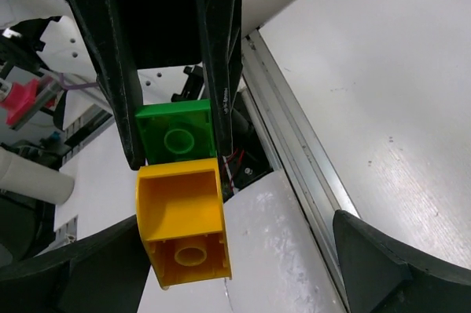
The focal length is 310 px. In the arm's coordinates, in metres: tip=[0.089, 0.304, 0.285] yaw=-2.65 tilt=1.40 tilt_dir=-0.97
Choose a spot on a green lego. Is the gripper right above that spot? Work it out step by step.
Green lego: pixel (178, 136)
Where the gripper would land: (244, 217)
Offset right in the picture ≈ -0.008 m
Offset up in the picture ≈ 0.025 m
Picture right, in the arm's axes = (cos(yaw), sin(yaw)) = (cos(-2.65), sin(-2.65)) = (-0.882, -0.472)
Picture up, in the arm's axes = (-sin(yaw), cos(yaw)) = (0.472, -0.882)
Move = offset right × picture right + offset up × picture up = -0.008 × (-0.882, -0.472) + 0.025 × (0.472, -0.882) = (0.019, -0.018) m
New position = tip + move = (0.089, 0.304) + (0.019, -0.018) = (0.108, 0.286) m
Length of the move = √(0.019² + (-0.018)²) = 0.026 m
Lined up (within 0.02 m)? 0.026 ≥ 0.02, so no
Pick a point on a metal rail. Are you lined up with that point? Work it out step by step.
Metal rail: pixel (302, 187)
Where the gripper would land: (244, 217)
Offset right in the picture ≈ -0.078 m (measured parallel to the ground, though from here the point appears right of the landing spot)
Offset up in the picture ≈ 0.152 m
Picture right, in the arm's axes = (cos(yaw), sin(yaw)) = (cos(-2.65), sin(-2.65)) = (-0.882, -0.472)
Picture up, in the arm's axes = (-sin(yaw), cos(yaw)) = (0.472, -0.882)
Move = offset right × picture right + offset up × picture up = -0.078 × (-0.882, -0.472) + 0.152 × (0.472, -0.882) = (0.141, -0.097) m
New position = tip + move = (0.089, 0.304) + (0.141, -0.097) = (0.230, 0.207) m
Length of the move = √(0.141² + (-0.097)²) = 0.171 m
Lined up (within 0.02 m)? 0.171 ≥ 0.02, so no
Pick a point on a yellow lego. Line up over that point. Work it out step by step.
Yellow lego: pixel (183, 222)
Where the gripper would land: (244, 217)
Offset right in the picture ≈ -0.005 m
Offset up in the picture ≈ -0.013 m
Picture right, in the arm's axes = (cos(yaw), sin(yaw)) = (cos(-2.65), sin(-2.65)) = (-0.882, -0.472)
Picture up, in the arm's axes = (-sin(yaw), cos(yaw)) = (0.472, -0.882)
Move = offset right × picture right + offset up × picture up = -0.005 × (-0.882, -0.472) + (-0.013) × (0.472, -0.882) = (-0.002, 0.014) m
New position = tip + move = (0.089, 0.304) + (-0.002, 0.014) = (0.087, 0.318) m
Length of the move = √((-0.002)² + 0.014²) = 0.014 m
Already lined up (within 0.02 m)? 0.014 < 0.02, so yes
